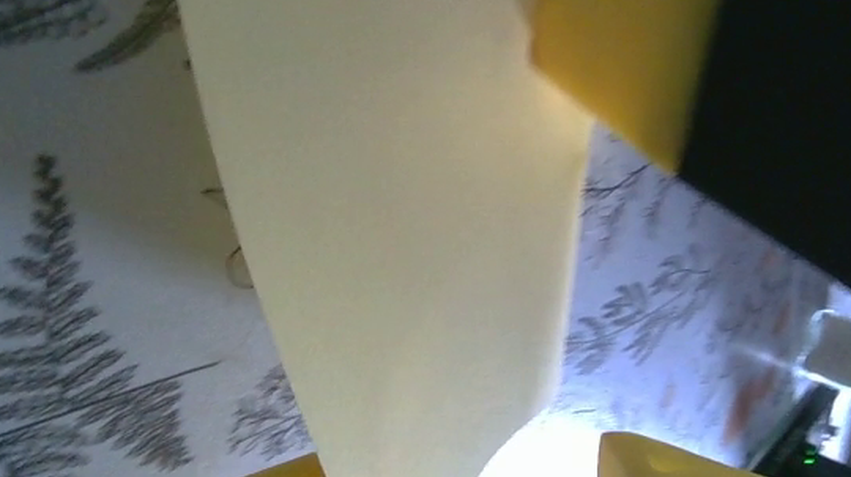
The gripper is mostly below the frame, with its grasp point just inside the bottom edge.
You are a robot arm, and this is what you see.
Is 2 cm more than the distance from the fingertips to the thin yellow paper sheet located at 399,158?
No
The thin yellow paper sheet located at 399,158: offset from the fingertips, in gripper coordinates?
Left by 1.5 cm, up by 3.9 cm and forward by 3.2 cm
